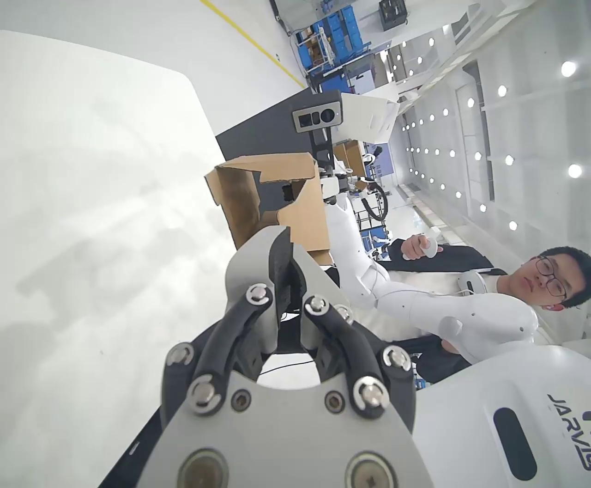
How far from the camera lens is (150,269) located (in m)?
0.386

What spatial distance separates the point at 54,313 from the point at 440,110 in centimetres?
818.8

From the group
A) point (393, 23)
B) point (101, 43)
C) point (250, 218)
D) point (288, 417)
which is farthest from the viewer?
point (393, 23)

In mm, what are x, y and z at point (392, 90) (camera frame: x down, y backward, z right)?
(-4556, -6185, 3020)

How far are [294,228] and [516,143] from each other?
6142mm

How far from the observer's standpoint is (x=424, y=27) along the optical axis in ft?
15.079

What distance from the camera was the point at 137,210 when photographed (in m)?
0.386

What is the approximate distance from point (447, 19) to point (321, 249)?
294.19 inches

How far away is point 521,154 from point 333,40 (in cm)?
485.0

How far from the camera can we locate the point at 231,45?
2.299 metres

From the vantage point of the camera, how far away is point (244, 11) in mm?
2809

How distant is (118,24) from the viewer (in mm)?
1098

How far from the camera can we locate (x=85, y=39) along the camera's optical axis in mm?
927

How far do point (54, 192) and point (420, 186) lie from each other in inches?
328.01

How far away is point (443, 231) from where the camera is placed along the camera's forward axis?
6.214 metres

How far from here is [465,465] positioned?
19.9cm

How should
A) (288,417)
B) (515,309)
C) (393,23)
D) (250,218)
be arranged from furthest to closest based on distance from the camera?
(393,23) > (515,309) > (250,218) > (288,417)

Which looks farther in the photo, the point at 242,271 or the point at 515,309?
the point at 515,309

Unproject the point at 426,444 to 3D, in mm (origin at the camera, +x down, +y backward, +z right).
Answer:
(230, -237, 161)

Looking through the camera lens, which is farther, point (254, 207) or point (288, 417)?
point (254, 207)

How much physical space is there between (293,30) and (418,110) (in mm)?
4534

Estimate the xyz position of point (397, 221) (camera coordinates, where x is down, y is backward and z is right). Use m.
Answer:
(-0.779, -6.715, 3.343)

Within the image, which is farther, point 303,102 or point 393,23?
point 393,23
